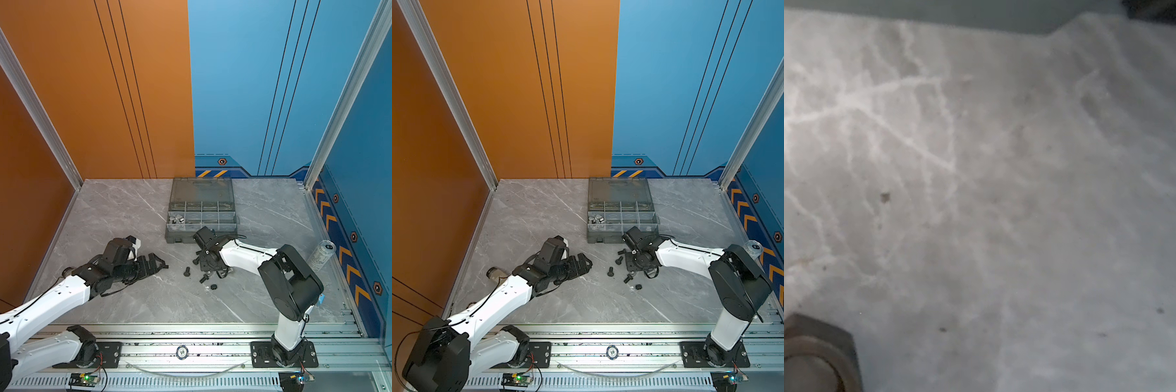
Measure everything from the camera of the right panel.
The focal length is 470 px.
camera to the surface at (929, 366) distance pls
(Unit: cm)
9.2 cm.
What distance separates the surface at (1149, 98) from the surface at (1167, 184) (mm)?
15 mm.
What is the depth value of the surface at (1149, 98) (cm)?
10.5 cm.
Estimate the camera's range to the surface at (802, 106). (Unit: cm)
8.6 cm.
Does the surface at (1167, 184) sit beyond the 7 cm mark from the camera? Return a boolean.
True
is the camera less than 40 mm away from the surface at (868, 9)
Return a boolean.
False
